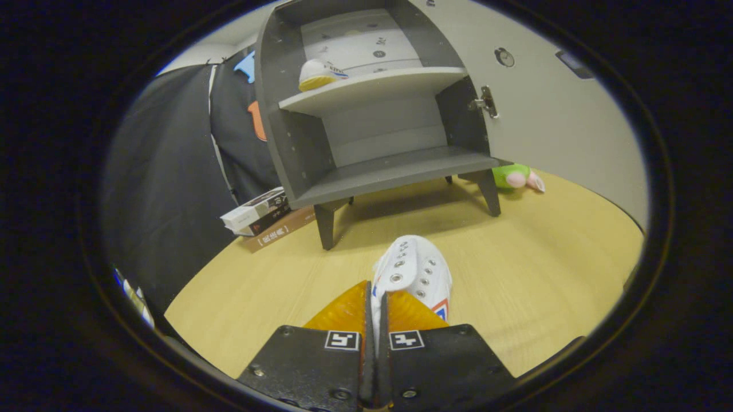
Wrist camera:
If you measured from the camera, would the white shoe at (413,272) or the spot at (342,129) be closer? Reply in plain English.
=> Of the white shoe at (413,272) and the spot at (342,129), the lower depth value goes to the white shoe at (413,272).
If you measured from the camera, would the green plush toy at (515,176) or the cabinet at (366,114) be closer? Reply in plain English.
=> Of the green plush toy at (515,176) and the cabinet at (366,114), the lower depth value goes to the green plush toy.
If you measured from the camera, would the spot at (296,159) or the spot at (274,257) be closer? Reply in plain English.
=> Of the spot at (296,159) and the spot at (274,257), the lower depth value goes to the spot at (296,159).
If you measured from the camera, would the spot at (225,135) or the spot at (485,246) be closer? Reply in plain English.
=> Of the spot at (225,135) and the spot at (485,246), the lower depth value goes to the spot at (485,246).
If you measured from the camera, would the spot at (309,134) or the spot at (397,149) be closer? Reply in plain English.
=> Of the spot at (309,134) and the spot at (397,149), the lower depth value goes to the spot at (309,134).
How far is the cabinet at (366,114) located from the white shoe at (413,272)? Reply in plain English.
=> A straight line from the cabinet at (366,114) to the white shoe at (413,272) would be 0.507 m long.
